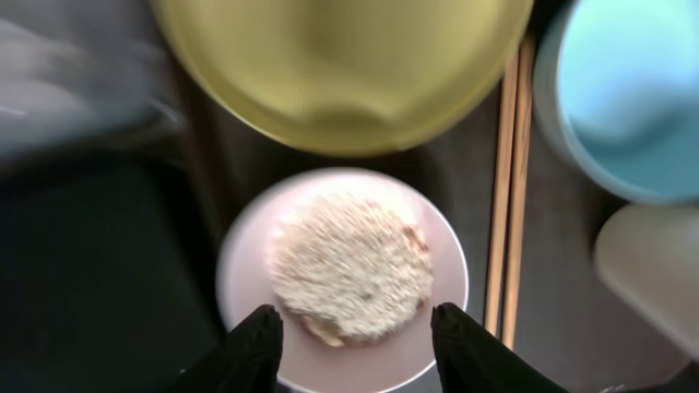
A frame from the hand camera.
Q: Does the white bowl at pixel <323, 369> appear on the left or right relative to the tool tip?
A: Left
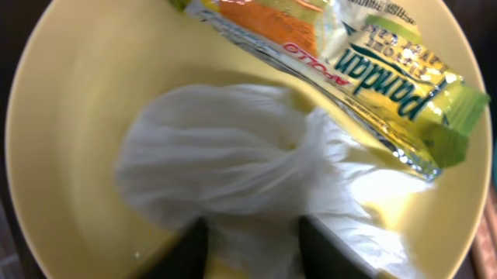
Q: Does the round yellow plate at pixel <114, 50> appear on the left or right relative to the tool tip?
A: Left
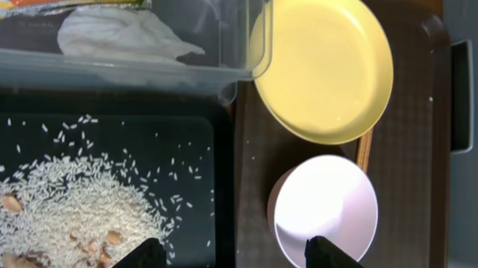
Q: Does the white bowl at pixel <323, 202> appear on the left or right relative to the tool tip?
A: Right
